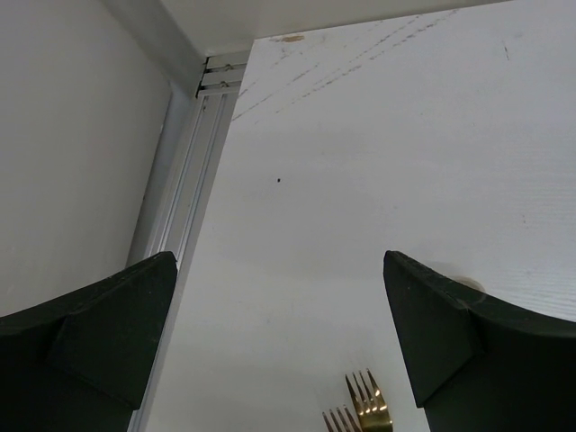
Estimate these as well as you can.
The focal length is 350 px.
1. Tell me the sideways distance I'd have to cover to line up with the gold fork. Use a full sentence.
Centering the tool tip on the gold fork calls for a sideways translation of 0.067 meters right.
